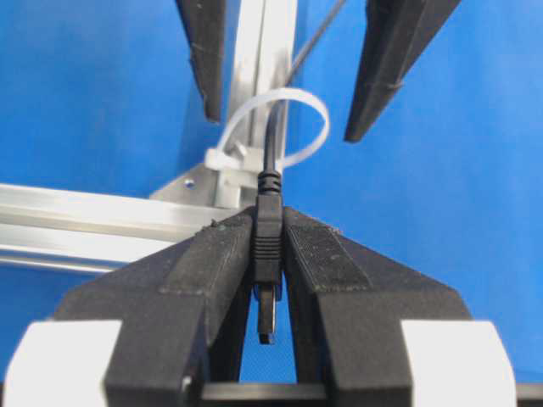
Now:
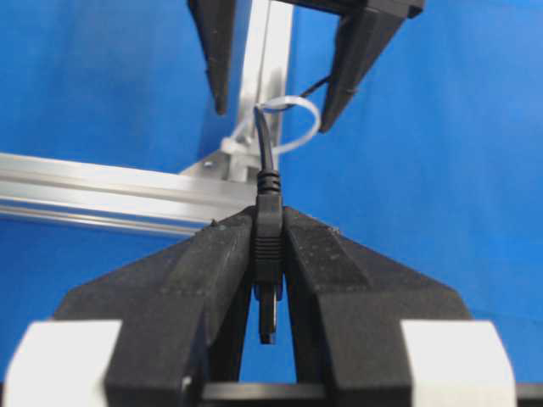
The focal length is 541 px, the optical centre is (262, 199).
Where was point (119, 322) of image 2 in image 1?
on the gripper
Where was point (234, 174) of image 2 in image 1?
[223, 197]
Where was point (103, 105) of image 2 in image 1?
[57, 99]
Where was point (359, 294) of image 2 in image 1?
on the gripper
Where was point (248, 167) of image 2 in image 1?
[241, 187]
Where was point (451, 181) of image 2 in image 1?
[508, 195]
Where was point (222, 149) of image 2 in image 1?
[207, 164]
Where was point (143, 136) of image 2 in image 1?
[108, 141]
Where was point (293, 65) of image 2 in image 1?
[303, 42]
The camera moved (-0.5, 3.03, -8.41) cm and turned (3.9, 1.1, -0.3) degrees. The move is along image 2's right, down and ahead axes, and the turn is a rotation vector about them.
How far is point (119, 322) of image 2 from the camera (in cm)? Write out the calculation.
Same point in image 1: it moves with the camera, so can't triangulate
Depth by eye ≈ 7.0 cm
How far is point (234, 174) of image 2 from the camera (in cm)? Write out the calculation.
Same point in image 1: (223, 197)
Lens distortion: small
Without the rotation = (223, 197) rotated by (-3.9, -1.1, 0.3) degrees = (212, 234)
Shift in y = 234 - 174 = 60 px
Pixels from centre = 234 - 199 = 35 px
Depth = (focal length × move down - pixels from centre × move ahead) / shift = (541 × 3.03 - 35 × (-8.41)) / 60 = (1639.23 - (-294.35)) / 60 = 1933.58 / 60 = 32.2 cm
